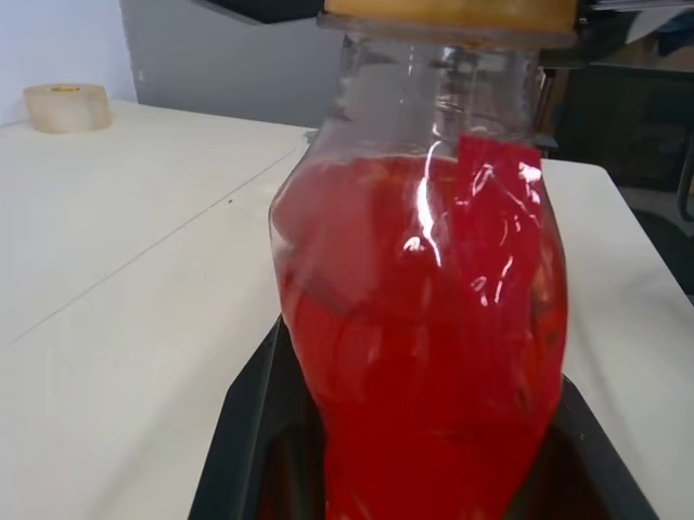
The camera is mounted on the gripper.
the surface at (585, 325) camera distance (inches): 10.8
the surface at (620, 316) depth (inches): 11.2
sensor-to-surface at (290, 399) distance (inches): 2.5
